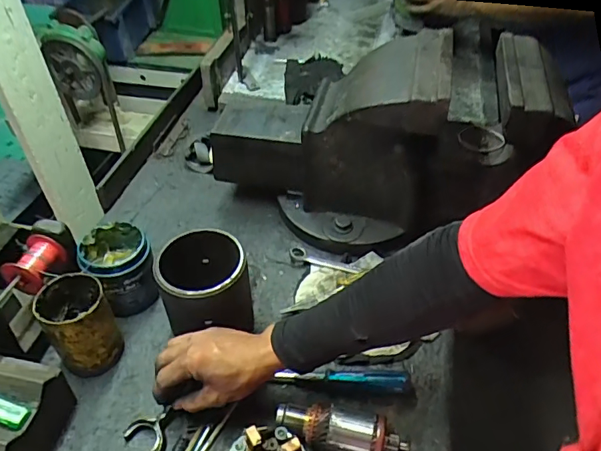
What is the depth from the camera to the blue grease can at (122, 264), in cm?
68.1
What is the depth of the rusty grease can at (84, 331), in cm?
61.1
